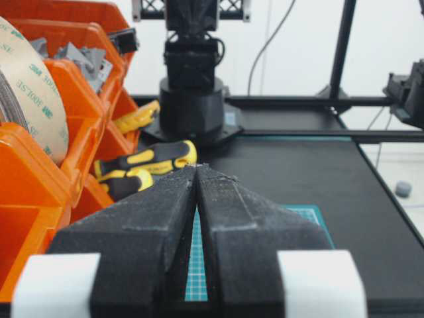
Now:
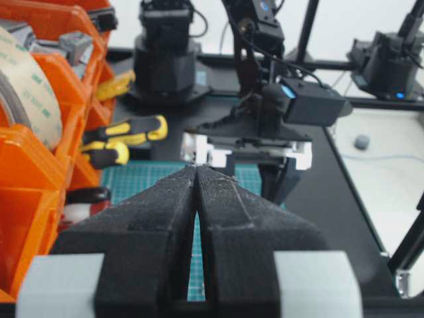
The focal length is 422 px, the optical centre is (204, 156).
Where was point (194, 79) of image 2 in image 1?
[223, 119]
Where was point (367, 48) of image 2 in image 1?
[405, 81]
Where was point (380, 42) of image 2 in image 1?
[419, 72]
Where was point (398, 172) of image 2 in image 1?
out of view
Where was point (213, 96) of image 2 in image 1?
[244, 136]
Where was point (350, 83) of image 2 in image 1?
[390, 119]
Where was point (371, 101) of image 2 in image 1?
[415, 134]
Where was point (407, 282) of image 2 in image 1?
out of view
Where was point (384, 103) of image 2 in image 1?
out of view
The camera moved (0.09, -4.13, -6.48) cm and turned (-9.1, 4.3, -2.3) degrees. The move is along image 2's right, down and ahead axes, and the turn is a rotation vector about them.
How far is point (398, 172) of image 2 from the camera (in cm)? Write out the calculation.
Same point in image 1: out of view, so can't triangulate
Depth ~ 185.9 cm
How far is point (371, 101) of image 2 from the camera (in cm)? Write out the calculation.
Same point in image 1: (415, 134)
Lens distortion: small
Without the rotation = (415, 134) rotated by (9.1, -4.3, 2.3) degrees = (382, 75)
Disparity in y = 75 - 101 = -26 px
Pixels from centre = 75 - 156 = -81 px
Depth = (focal length * move down - pixels from centre * move ahead) / disparity = (422 * (-4.13) - (-81) * (-6.48)) / (-26) = (-1742.86 - 524.88) / (-26) = -2267.74 / (-26) = 87.2 cm
